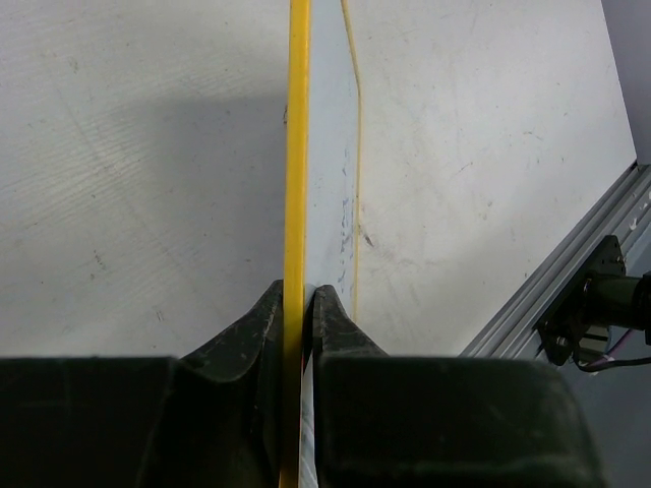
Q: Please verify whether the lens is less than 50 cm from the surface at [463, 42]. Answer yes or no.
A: yes
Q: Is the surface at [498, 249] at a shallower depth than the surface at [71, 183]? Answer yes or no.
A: no
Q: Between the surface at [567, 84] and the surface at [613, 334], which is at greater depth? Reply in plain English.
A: Of the surface at [567, 84] and the surface at [613, 334], the one with the larger depth is the surface at [613, 334].
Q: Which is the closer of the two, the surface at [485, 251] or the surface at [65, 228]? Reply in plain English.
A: In this photo, of the surface at [485, 251] and the surface at [65, 228], the one closer to the camera is the surface at [65, 228].
